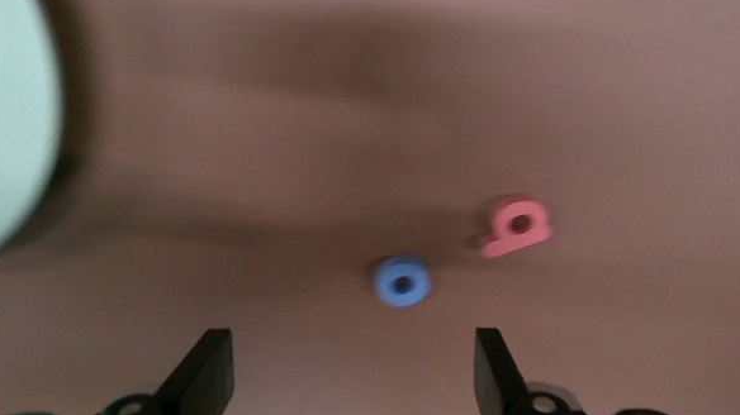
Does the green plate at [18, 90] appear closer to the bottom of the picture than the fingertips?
No.

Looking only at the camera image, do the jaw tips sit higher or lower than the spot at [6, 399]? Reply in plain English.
In the camera image, the jaw tips appear higher than the spot at [6, 399].

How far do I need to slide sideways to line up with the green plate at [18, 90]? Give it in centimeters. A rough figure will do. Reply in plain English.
In the left-right direction, the green plate at [18, 90] is displaced from the claw by 13 centimeters left.

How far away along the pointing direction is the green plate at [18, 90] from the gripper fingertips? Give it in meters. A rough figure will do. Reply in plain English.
The axial distance from the jaws to the green plate at [18, 90] is 0.03 meters.

